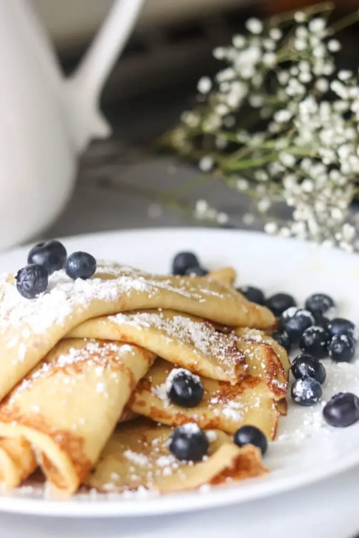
Depth of the blueberry at (188,443) from the viewer? No need to be exact.
409 millimeters

how far away is the blueberry with powdered sugar at (184,388) from the camera in this shot
No need to be exact.
431 millimeters

Compute the norm of the vector from the crepe at (161,467) to the blueberry at (188,443). No need to be exact.
13 millimeters

Camera-to-spot at pixel (14,373) range? No need to be exact.
428 millimeters

Please report the distance between the lens and the crepe at (161,467). No need to be exact.
409 millimeters

Tell which is farther away: the spot at pixel (251,374) or the spot at pixel (303,285).
the spot at pixel (303,285)

Quick one: depth of the spot at pixel (270,265)? No need to be exact.
576 millimeters

